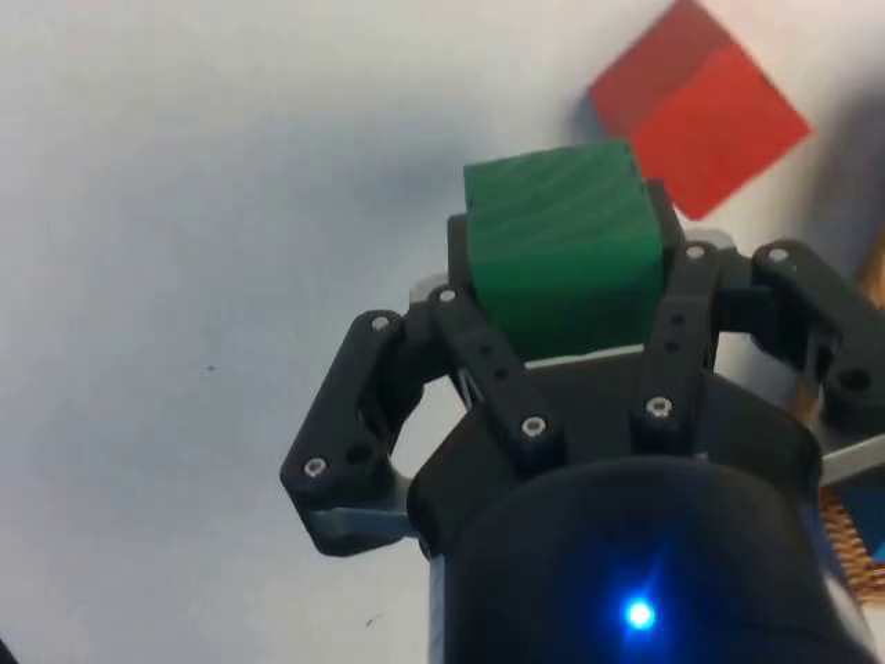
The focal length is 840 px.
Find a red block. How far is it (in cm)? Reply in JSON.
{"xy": [705, 121], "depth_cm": 28.2}
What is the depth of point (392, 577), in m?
0.508
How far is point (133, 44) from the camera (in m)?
0.299
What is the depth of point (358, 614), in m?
0.529
